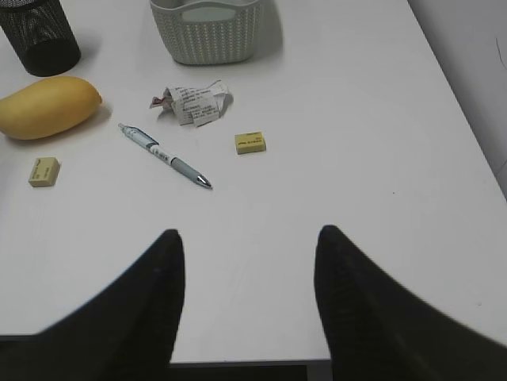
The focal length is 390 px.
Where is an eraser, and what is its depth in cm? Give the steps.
Pixel: (46, 167)
Opposite edges: (40, 186), (50, 157)
Apparent size = sqrt((50 - 40)^2 + (186 - 157)^2) = 31 px
True size ≈ 3.4 cm
Distance from the camera = focal length * true size / apparent size = 390 * 3.4 / 31 = 42.8 cm
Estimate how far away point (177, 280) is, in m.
0.11
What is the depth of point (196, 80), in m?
0.52
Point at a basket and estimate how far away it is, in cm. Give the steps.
Pixel: (201, 32)
Opposite edges: (159, 32), (258, 32)
Apparent size = 258 - 159 = 99 px
True size ≈ 12.7 cm
Distance from the camera = focal length * true size / apparent size = 390 * 12.7 / 99 = 50.0 cm
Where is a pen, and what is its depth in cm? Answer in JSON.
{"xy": [135, 134], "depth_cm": 45.4}
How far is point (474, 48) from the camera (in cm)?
49.4
